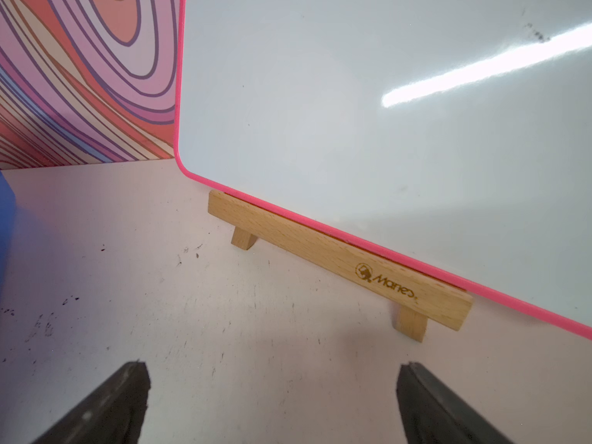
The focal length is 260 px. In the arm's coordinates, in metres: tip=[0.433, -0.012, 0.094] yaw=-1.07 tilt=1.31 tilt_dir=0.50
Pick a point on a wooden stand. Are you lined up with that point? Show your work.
Wooden stand: at (427, 299)
Going straight down, the gripper lands at: (283, 439)
Offset right in the picture ≈ 0.087 m
Offset up in the picture ≈ 0.052 m
Picture right, in the arm's axes = (cos(yaw), sin(yaw)) = (cos(-1.07), sin(-1.07)) = (0.480, -0.877)
Picture up, in the arm's axes = (-sin(yaw), cos(yaw)) = (0.877, 0.480)
Move = offset right × picture right + offset up × picture up = 0.087 × (0.480, -0.877) + 0.052 × (0.877, 0.480) = (0.087, -0.051) m
Goal = tip + move = (0.433, -0.012) + (0.087, -0.051) = (0.520, -0.063) m
Length of the move = √(0.087² + (-0.051)²) = 0.101 m
Lined up (within 0.02 m)? 0.101 ≥ 0.02, so no
